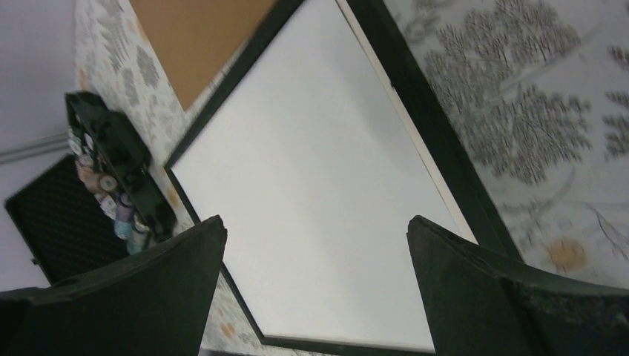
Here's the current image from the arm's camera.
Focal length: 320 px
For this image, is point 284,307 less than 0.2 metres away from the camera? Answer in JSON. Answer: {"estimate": false}
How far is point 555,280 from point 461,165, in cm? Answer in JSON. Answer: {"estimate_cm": 15.0}
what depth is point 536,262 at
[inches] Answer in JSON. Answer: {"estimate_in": 8.1}
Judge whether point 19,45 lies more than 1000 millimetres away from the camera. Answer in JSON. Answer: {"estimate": false}
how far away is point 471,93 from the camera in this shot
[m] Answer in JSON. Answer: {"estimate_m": 0.195}
